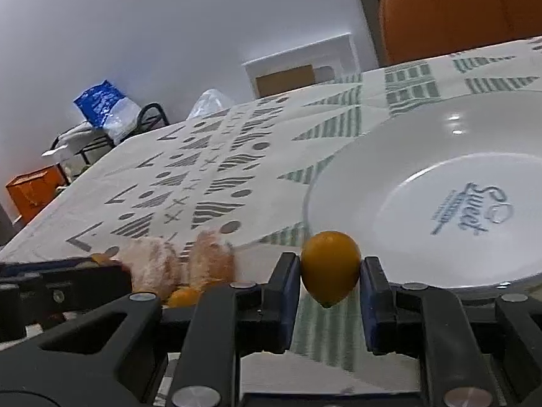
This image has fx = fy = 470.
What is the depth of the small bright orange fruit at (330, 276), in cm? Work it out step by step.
Actual span: about 2.4 cm
Opposite edges: (330, 231), (330, 306)
Span in pixels = 306 - 231 = 75 px
Distance = focal length * actual span / span in pixels = 470 * 2.4 / 75 = 15.0 cm
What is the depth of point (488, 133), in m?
0.336
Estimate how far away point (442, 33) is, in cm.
77.4
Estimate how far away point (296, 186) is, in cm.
39.0
